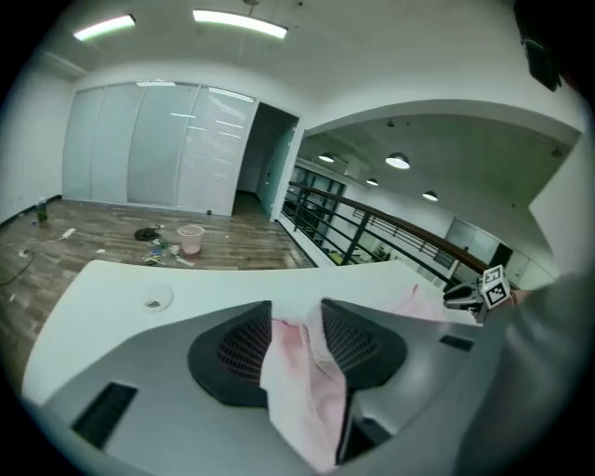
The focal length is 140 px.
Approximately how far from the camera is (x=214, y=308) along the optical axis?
0.733 feet

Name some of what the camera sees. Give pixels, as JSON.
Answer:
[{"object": "bucket", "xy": [191, 239]}, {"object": "railing", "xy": [372, 229]}]

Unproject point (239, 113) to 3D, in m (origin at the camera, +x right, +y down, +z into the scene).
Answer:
(-1.084, -2.261, 1.980)

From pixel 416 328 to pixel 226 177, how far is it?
9.914 ft

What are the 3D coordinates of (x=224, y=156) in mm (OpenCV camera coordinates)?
(-1374, -1488, 2233)

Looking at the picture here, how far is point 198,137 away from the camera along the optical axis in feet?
5.98

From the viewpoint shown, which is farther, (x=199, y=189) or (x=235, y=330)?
(x=199, y=189)

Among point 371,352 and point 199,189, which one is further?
point 199,189

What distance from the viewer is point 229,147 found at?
2198 mm

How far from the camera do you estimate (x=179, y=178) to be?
1943 millimetres

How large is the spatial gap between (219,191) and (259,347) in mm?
2978

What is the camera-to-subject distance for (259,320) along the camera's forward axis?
7.5cm

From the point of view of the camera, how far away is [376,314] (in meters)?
0.07

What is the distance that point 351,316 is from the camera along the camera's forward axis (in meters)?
0.07

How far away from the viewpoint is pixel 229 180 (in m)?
2.48

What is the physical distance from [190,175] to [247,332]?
117.08 inches
